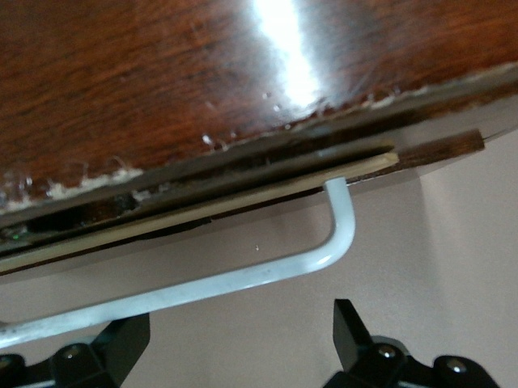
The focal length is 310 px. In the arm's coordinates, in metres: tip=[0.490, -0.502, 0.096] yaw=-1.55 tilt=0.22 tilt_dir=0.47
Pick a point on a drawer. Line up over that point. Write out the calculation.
Drawer: pixel (202, 212)
Spot straight below the gripper: (262, 282)
Gap right in the picture ≈ -0.005 m
Gap up in the picture ≈ 0.052 m
Picture right, in the arm's axes = (cos(yaw), sin(yaw)) = (cos(-1.55), sin(-1.55)) = (0.021, -1.000)
Picture up, in the arm's axes = (-sin(yaw), cos(yaw)) = (1.000, 0.021)
Move = gap right · picture right + gap up · picture up = -0.005 · (0.021, -1.000) + 0.052 · (1.000, 0.021) = (0.052, 0.006) m
Goal = tip + move = (0.490, -0.502) + (0.052, 0.006) = (0.542, -0.496) m
Length of the move = √(0.052² + 0.006²) = 0.052 m
Lined up before moving (within 0.02 m)? 0.052 ≥ 0.02, so no
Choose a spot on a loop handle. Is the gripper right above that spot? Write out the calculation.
Loop handle: pixel (242, 278)
Spot straight below the gripper: (262, 282)
Gap right in the picture ≈ 0.009 m (measured parallel to the ground, though from here the point appears left of the landing spot)
Gap up in the picture ≈ 0.027 m
Picture right, in the arm's axes = (cos(yaw), sin(yaw)) = (cos(-1.55), sin(-1.55)) = (0.021, -1.000)
Picture up, in the arm's axes = (-sin(yaw), cos(yaw)) = (1.000, 0.021)
Move = gap right · picture right + gap up · picture up = 0.009 · (0.021, -1.000) + 0.027 · (1.000, 0.021) = (0.027, -0.008) m
Goal = tip + move = (0.490, -0.502) + (0.027, -0.008) = (0.517, -0.510) m
Length of the move = √(0.027² + (-0.008)²) = 0.028 m
Lined up (within 0.02 m)? 0.028 ≥ 0.02, so no
